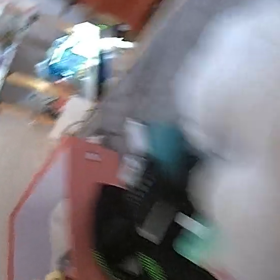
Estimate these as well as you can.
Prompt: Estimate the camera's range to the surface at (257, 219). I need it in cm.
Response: 17.4

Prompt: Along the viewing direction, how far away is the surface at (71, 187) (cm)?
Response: 46.8

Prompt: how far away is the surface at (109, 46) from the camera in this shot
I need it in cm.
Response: 113.8

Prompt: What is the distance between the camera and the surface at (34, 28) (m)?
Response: 1.143

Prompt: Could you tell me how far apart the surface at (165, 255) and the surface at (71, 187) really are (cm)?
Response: 19.2

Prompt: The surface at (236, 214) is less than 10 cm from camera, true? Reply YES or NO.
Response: NO

